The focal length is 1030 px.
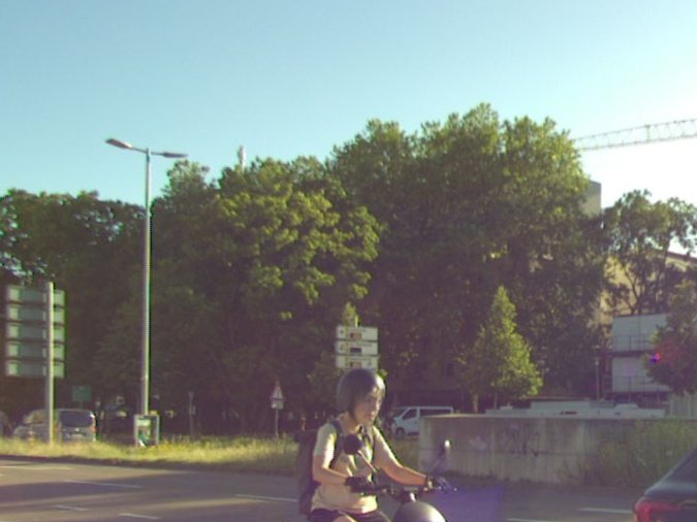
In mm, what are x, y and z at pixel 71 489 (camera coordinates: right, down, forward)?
(-5132, 4244, 20465)

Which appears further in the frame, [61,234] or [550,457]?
[61,234]

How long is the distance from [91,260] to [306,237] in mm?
20131

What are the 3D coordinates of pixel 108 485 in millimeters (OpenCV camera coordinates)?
(-4642, 4349, 21256)

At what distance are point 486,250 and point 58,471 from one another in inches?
1989

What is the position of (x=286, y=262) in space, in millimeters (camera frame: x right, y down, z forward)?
(-3662, 212, 66856)

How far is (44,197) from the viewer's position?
268 feet

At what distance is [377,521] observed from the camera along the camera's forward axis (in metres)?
5.82

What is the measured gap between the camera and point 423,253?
74.9 m

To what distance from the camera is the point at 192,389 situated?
69790mm

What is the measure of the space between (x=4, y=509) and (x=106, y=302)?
208 feet

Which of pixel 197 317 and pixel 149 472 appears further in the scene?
pixel 197 317

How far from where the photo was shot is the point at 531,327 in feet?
249

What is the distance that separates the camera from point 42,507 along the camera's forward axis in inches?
661

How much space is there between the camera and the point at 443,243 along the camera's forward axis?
75.7m

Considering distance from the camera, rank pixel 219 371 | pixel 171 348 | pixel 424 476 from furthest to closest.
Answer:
pixel 171 348, pixel 219 371, pixel 424 476

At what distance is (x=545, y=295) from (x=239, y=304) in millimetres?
25576

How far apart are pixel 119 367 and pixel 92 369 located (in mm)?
9120

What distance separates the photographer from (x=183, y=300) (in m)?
63.0

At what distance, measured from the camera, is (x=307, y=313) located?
7219 centimetres

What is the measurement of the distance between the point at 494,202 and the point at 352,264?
14118 mm

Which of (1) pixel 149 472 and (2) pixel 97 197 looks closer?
(1) pixel 149 472

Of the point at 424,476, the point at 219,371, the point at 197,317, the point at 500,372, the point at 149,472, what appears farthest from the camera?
the point at 219,371
